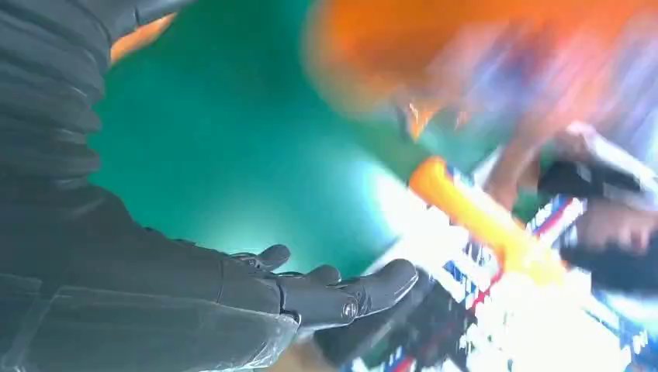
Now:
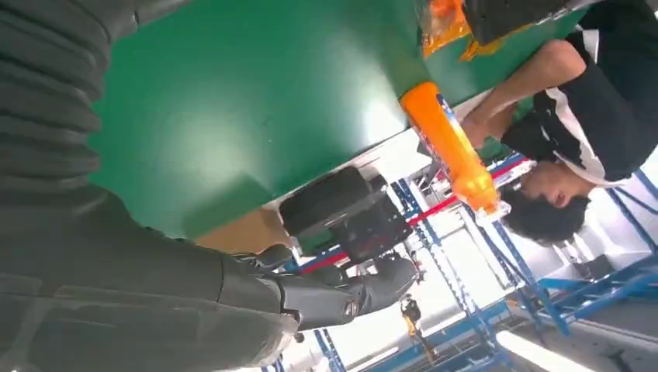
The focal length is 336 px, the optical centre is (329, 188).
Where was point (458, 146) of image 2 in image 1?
[491, 218]
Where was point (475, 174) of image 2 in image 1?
[524, 247]
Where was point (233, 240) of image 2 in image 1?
out of view
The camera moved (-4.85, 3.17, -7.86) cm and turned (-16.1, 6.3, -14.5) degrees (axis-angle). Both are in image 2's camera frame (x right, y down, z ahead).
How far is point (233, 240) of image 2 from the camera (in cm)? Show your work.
In image 1: out of view, so can't triangulate
Depth ≈ 84.1 cm
